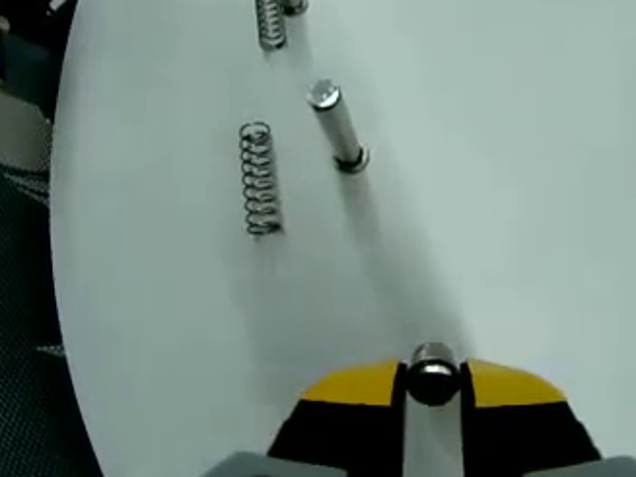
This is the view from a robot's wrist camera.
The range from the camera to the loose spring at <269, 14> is 21.1 centimetres.
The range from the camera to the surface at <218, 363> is 18.6 centimetres.
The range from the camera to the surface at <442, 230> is 17.1 centimetres.
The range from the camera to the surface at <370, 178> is 18.4 centimetres.
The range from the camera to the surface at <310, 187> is 19.0 centimetres.
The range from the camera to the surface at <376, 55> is 19.6 centimetres.
